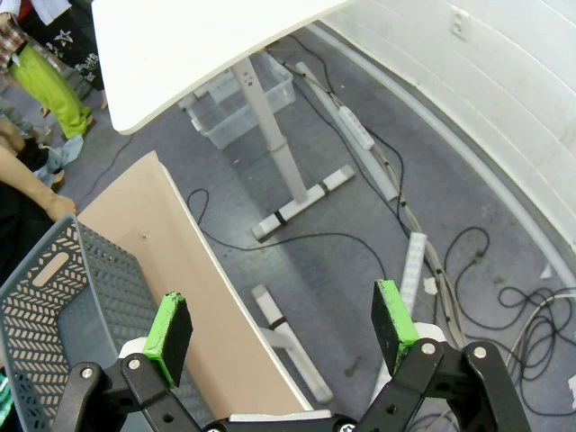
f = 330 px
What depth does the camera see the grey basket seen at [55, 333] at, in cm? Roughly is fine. 41 centimeters
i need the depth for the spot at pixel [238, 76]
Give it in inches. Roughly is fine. 28 inches
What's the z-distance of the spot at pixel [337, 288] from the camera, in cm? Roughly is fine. 124 centimeters
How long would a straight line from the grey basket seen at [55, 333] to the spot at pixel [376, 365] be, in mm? 1036 millimeters
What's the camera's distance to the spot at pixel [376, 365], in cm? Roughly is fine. 110 centimeters
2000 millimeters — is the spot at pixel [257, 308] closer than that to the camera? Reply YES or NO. YES
